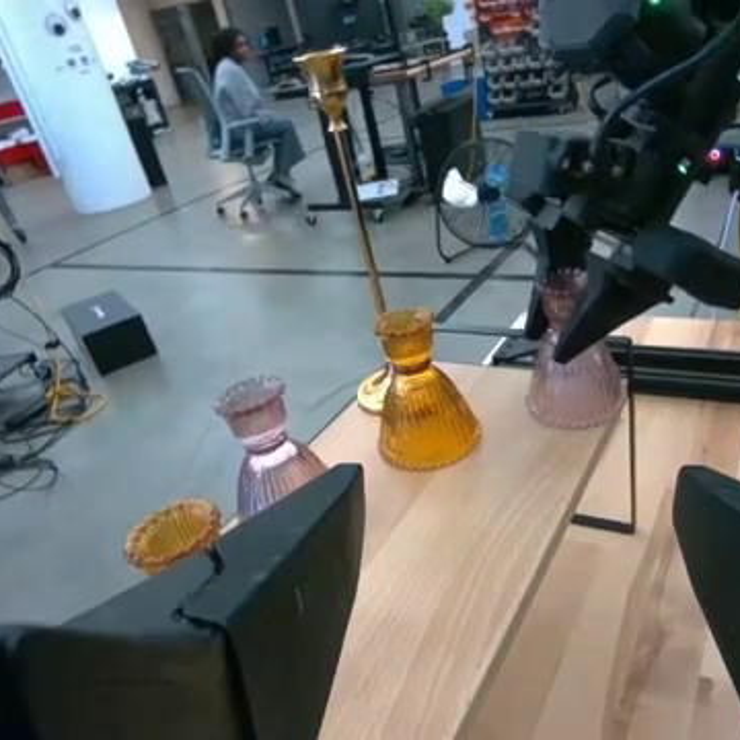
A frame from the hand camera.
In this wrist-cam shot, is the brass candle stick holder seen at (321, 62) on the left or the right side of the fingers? Left.
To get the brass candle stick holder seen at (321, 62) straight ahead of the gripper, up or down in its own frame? Up.
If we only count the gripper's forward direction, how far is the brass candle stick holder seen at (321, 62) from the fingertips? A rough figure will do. Approx. 34 cm.
